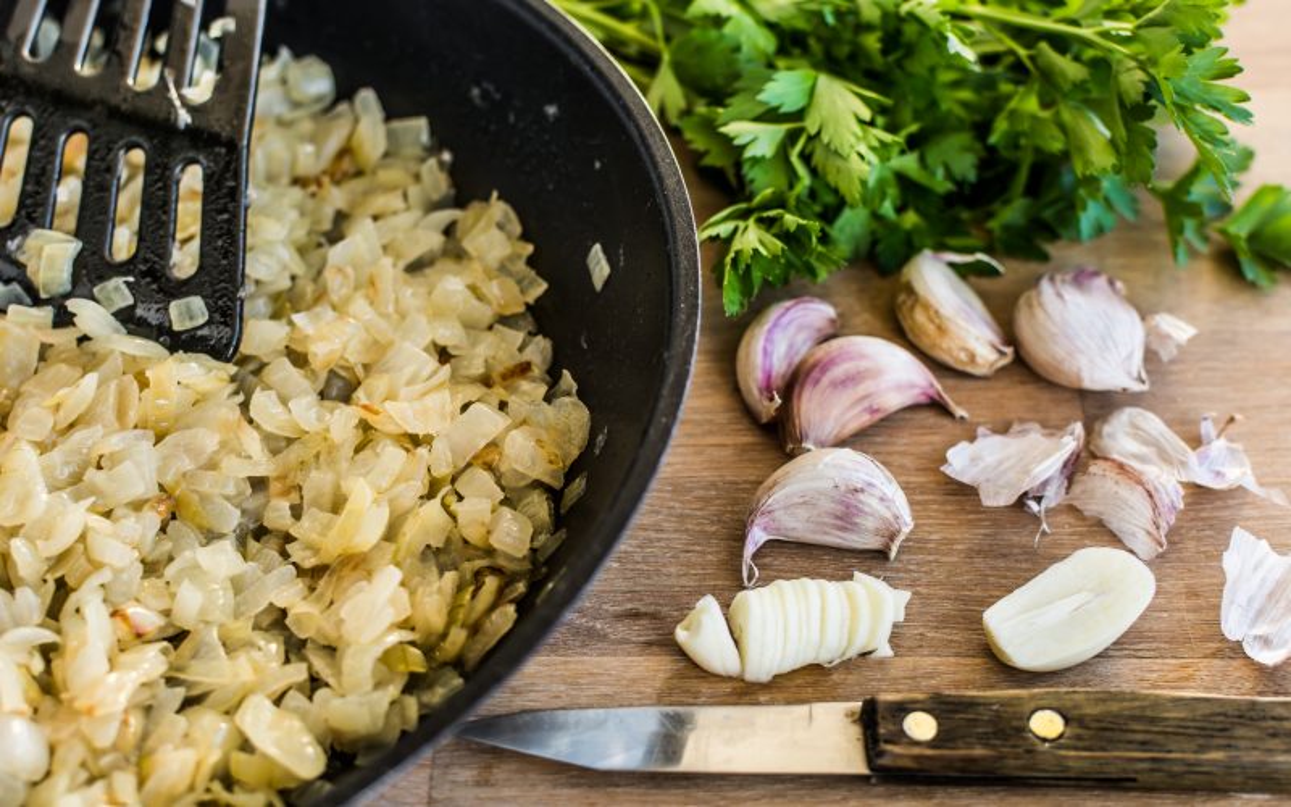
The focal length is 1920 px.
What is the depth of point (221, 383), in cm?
34.1
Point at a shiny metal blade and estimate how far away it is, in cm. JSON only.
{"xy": [688, 738], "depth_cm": 31.6}
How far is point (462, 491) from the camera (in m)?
0.332
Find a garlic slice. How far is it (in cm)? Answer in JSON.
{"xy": [1070, 610], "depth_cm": 33.6}
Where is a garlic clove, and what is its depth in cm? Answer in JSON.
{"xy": [854, 391], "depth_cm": 36.6}
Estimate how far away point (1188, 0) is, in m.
0.360
